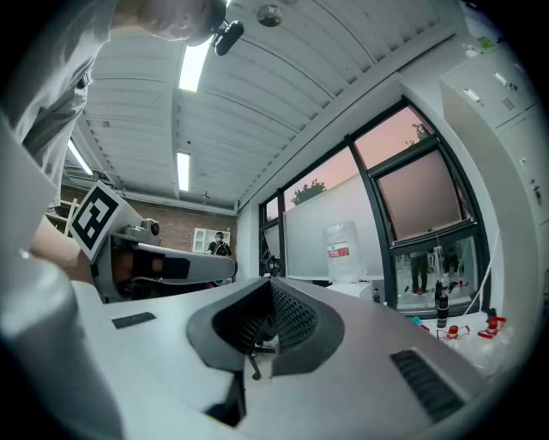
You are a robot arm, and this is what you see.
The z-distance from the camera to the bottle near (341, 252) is 0.84m.
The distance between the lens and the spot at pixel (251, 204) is 3.52m.
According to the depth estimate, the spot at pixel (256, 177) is 2.91m from the camera.
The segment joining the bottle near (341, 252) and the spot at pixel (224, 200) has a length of 3.70m.
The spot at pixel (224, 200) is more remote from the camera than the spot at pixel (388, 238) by 2.87m.
